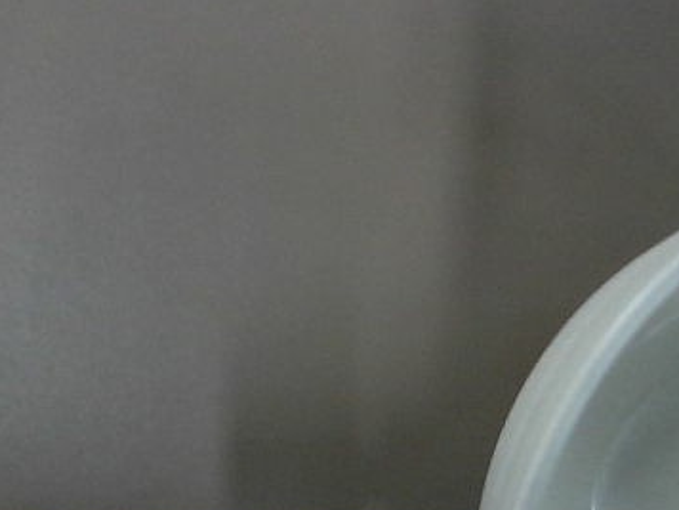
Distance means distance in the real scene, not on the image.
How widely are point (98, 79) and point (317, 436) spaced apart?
0.09m

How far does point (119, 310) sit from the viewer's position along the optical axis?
189 millimetres

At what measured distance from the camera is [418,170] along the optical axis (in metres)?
0.19

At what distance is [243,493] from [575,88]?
11.4 cm

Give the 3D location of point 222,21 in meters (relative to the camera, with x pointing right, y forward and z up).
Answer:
(-0.024, 0.190, 0.049)

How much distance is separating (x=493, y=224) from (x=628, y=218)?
3.3 cm

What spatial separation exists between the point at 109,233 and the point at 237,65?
4.4cm

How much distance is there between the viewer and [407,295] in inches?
7.60

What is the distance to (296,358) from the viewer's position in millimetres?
191

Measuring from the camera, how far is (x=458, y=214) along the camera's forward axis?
0.635ft

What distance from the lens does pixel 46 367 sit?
18.8cm

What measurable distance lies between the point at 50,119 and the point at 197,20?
0.119 ft

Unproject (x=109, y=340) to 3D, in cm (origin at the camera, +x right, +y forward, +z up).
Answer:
(-4.7, 18.9, -1.8)

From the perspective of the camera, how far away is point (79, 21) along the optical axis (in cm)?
18.8

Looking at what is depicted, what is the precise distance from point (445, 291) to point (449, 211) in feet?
0.06

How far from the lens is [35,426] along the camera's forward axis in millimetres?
188

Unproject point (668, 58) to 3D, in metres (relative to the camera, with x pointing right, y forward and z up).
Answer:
(0.075, 0.196, 0.045)

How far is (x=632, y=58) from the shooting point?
0.20m
